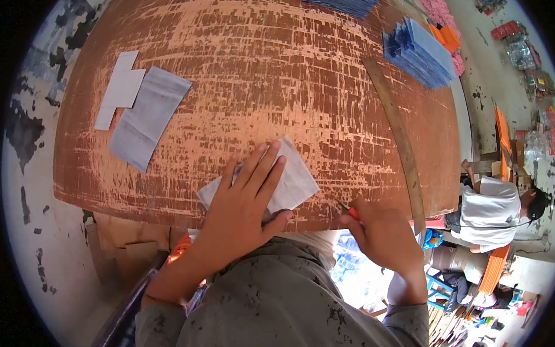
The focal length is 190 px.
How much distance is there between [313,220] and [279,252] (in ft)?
0.47

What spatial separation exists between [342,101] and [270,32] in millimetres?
197

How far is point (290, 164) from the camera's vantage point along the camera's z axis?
29.7cm

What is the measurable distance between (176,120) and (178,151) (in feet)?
0.17

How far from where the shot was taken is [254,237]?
0.855 feet

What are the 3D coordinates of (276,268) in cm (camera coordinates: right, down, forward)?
(-0.4, 18.8, 33.7)

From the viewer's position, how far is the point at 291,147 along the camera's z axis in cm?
29.4

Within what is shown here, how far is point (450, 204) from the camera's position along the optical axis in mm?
376

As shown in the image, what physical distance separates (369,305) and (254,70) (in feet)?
6.42

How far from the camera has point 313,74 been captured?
0.30 metres

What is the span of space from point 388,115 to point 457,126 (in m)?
0.38

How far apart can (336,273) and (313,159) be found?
50.03 inches

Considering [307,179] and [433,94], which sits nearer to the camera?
[307,179]

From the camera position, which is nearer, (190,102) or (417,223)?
(190,102)

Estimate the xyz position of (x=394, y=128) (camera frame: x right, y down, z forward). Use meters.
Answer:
(0.244, -0.094, 0.328)

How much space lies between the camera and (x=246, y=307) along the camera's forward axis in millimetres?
242

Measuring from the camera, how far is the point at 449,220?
2.349 ft

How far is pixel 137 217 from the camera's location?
251 mm

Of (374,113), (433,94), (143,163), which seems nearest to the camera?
(143,163)

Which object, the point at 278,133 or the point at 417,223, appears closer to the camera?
the point at 278,133

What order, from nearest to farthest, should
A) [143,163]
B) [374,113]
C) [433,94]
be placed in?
[143,163], [374,113], [433,94]

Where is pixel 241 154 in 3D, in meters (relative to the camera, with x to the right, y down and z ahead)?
(-0.056, -0.029, 0.281)

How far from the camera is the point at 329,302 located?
0.808ft
